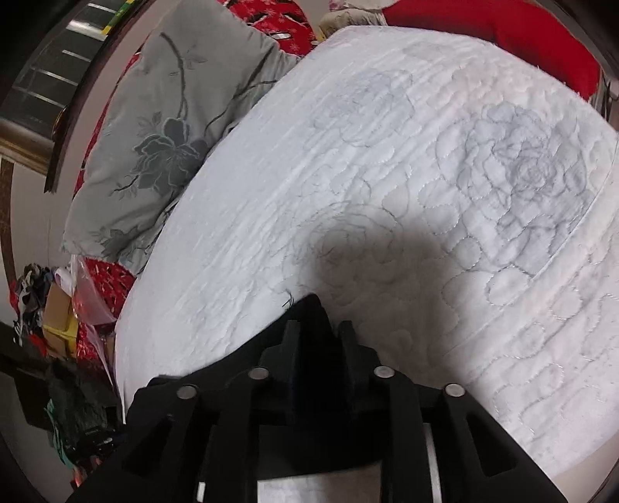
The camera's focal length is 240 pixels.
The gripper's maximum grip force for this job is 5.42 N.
- Find the depth of point 499,220. (Unit: m)
- 0.094m
- Is point 262,80 located more distant from the camera compared to point 468,217?
- yes
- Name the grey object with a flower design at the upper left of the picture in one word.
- Pillow
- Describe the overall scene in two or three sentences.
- A black gripper reaches over a bed-like surface covered by a white quilted cover with grey floral patterns, with black fabric at its fingers. A grey cushion with a dark flower design lies at the upper left, and red fabric shows around the edges. A cluttered pile of assorted items is visible at the far left.
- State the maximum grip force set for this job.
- The maximum grip force is 5.42 N.
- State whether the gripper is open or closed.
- The gripper is partly open, with a gap between its two fingers.
- does point 187,370 sit further than 0.3m away from the lens
- no
- Find which of the white quilt seen at 426,155 and point 170,346 lies farther from the camera.
- point 170,346
